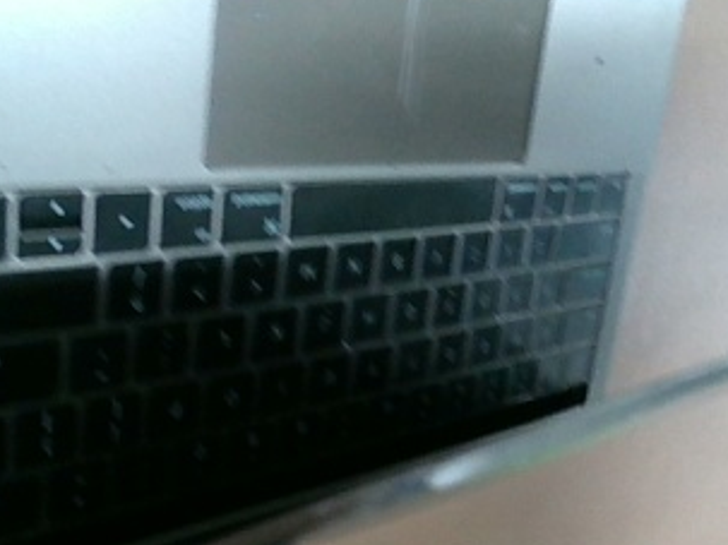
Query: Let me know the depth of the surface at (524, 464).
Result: 37.5 cm
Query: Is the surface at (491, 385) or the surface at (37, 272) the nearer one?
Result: the surface at (37, 272)
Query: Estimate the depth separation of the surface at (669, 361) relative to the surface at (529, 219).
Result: 12.0 cm
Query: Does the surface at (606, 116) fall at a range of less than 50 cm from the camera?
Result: yes
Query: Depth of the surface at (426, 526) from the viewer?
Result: 36.5 cm
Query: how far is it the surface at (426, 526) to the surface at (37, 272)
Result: 20.4 cm
